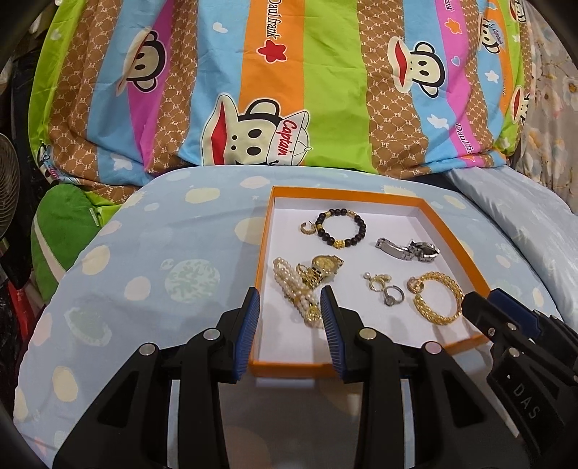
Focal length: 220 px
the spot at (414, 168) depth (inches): 16.5
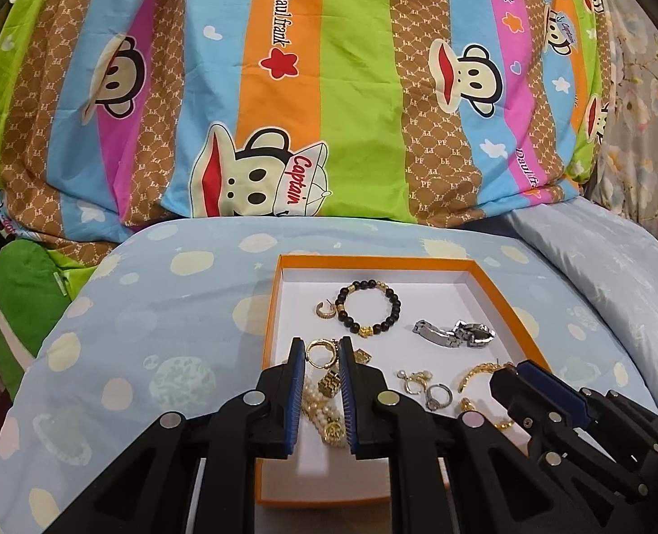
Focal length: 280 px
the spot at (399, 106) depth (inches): 16.4
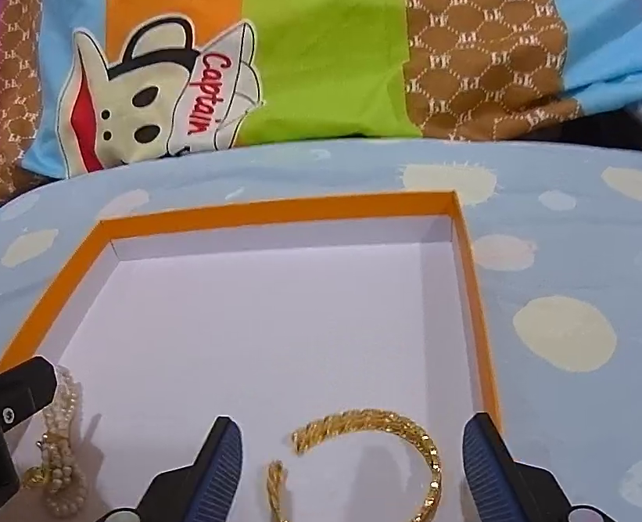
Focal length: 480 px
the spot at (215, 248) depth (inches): 10.7
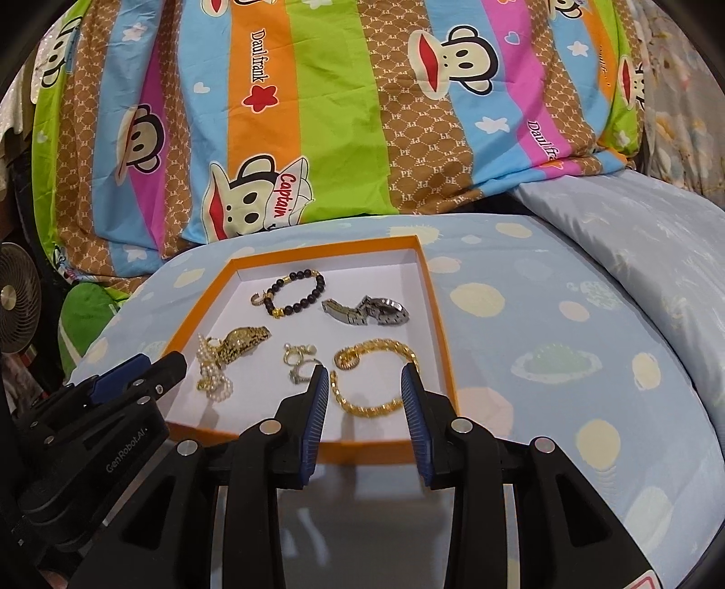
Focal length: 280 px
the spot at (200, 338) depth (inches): 8.0
